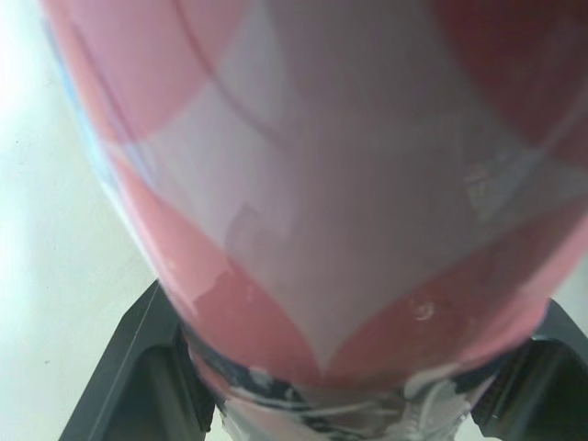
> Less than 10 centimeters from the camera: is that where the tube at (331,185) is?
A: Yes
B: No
A
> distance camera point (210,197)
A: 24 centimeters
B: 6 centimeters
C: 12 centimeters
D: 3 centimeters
B
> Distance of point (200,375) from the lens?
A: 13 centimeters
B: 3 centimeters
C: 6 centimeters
C
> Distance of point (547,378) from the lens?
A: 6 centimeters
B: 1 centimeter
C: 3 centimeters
A
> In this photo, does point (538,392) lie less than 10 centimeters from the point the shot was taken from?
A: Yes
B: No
A
